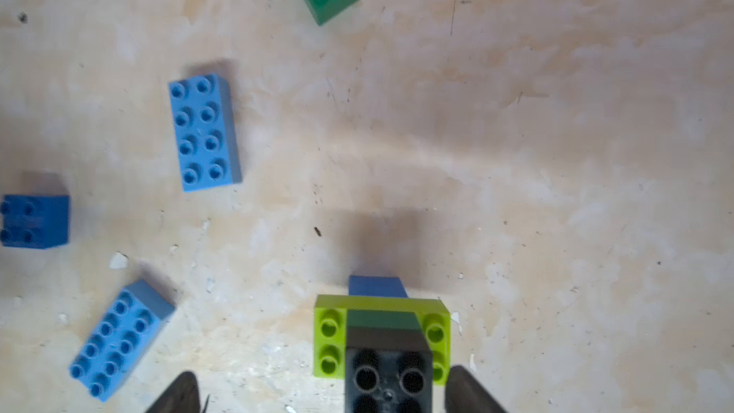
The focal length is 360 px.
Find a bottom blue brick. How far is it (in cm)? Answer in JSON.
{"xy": [140, 311], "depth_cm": 22.0}
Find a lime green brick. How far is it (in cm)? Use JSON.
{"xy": [334, 307], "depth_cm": 17.0}
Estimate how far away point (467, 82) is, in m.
0.218
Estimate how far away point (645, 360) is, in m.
0.209
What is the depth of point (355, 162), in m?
0.225
